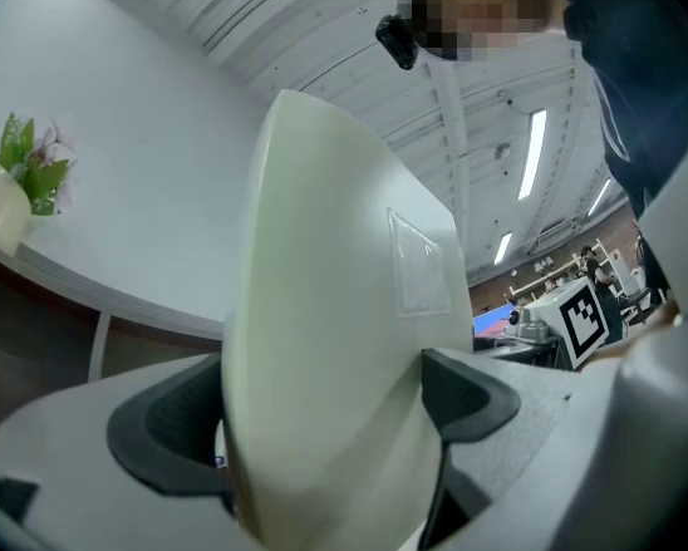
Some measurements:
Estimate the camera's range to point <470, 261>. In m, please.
about 4.020 m
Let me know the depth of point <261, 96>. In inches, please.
about 38.3 in
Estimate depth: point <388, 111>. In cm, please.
about 124.8 cm
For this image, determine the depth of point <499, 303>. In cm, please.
about 418.5 cm
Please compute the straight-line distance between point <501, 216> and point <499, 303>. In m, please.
about 2.522 m
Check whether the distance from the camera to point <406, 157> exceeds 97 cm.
yes
